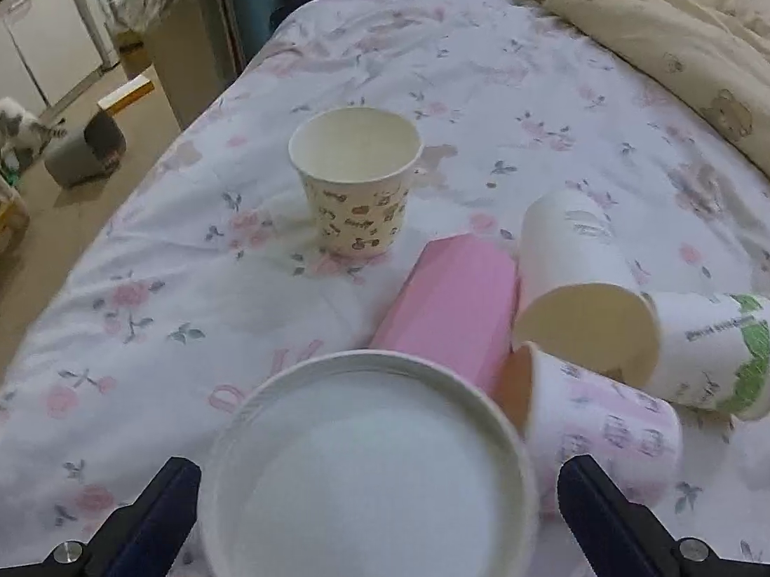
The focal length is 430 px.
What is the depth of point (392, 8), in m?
0.46
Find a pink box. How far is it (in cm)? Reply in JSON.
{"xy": [450, 315], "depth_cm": 17.4}
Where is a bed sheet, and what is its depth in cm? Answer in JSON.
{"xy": [208, 287], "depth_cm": 25.1}
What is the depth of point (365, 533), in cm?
6.8
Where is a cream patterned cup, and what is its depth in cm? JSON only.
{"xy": [353, 157], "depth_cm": 20.9}
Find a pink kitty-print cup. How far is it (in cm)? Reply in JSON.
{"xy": [566, 410], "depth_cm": 13.8}
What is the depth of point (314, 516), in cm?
6.9
